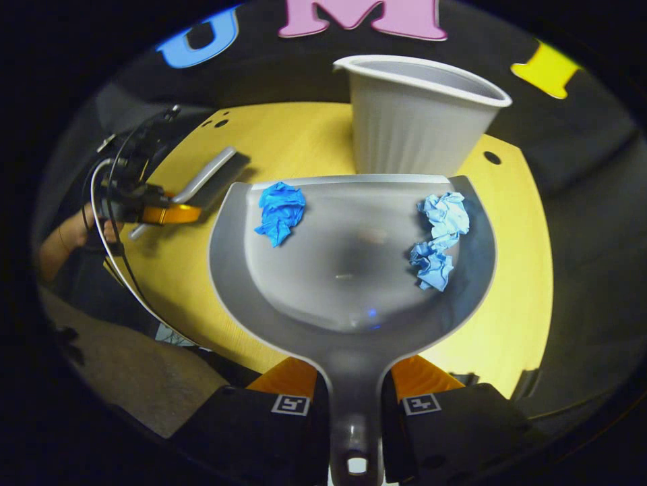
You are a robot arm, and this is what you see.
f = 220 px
which one closer to camera, the grey dustpan near (349, 317) or the spot at pixel (331, 171)?
Answer:
grey dustpan near (349, 317)
Work out which of the paler scrap near (440, 236) and the spot at pixel (378, 190) is closer to the camera.
Answer:
paler scrap near (440, 236)
Which is closer: the spot at pixel (358, 404), the darker scrap near (280, 210)?
Answer:
spot at pixel (358, 404)
The spot at pixel (453, 210) — depth? (in cm)
Answer:
14.9
depth from camera for the spot at pixel (282, 148)
(in cm)
Answer:
33.7
